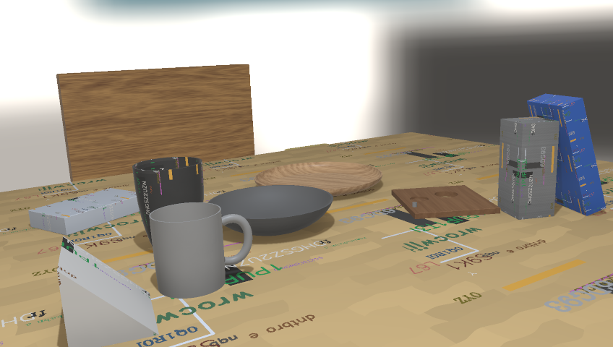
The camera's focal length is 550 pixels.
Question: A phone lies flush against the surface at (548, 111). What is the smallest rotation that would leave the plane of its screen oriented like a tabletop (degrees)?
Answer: 73

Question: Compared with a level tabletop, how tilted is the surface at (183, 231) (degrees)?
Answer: 90

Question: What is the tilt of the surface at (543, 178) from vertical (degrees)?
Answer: 0

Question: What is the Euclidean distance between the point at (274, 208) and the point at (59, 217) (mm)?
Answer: 321

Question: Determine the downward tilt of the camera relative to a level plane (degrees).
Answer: 13

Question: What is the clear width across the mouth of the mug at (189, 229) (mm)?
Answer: 75

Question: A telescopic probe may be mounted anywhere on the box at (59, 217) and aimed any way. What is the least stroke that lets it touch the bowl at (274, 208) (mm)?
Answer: 162

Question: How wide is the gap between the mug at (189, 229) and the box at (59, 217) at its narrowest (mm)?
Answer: 260

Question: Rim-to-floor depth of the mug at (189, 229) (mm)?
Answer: 78

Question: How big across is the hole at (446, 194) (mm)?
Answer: 38

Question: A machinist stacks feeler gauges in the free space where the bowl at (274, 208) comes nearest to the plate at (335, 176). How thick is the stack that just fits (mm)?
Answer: 38

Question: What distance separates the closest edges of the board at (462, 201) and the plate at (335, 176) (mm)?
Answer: 31

